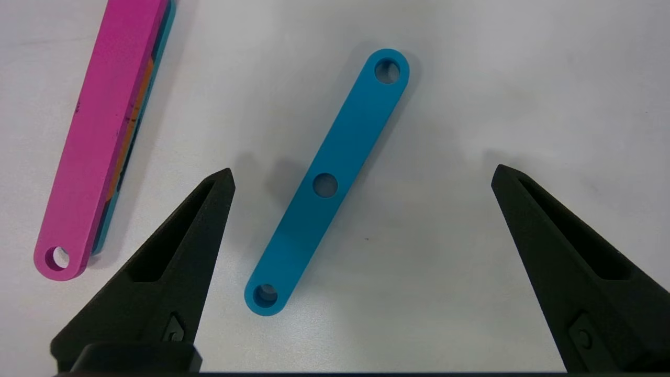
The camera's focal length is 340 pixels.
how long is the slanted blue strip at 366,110 4.6 inches
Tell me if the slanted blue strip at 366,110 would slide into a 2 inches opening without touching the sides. yes
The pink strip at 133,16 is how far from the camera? 5.0 inches
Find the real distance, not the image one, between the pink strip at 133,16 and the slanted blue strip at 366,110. 3.7 inches
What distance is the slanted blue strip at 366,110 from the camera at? 5.3 inches
